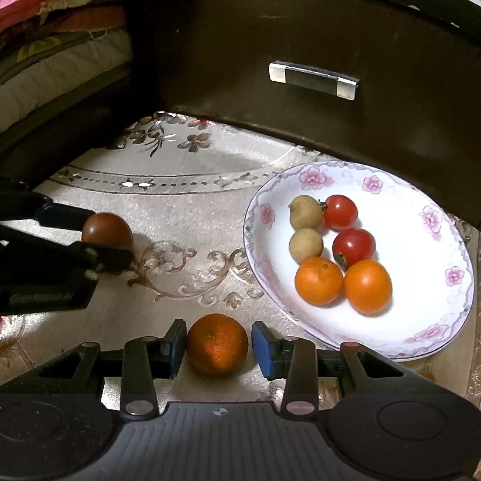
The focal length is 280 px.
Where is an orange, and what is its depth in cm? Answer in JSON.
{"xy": [319, 278], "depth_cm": 15.6}
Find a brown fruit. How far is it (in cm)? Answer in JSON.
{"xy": [217, 339], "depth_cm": 12.4}
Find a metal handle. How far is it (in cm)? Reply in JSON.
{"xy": [342, 86], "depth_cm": 19.6}
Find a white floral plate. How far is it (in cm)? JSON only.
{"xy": [420, 248], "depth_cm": 18.5}
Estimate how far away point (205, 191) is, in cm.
25.7
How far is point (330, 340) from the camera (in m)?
0.129
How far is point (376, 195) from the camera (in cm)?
21.9
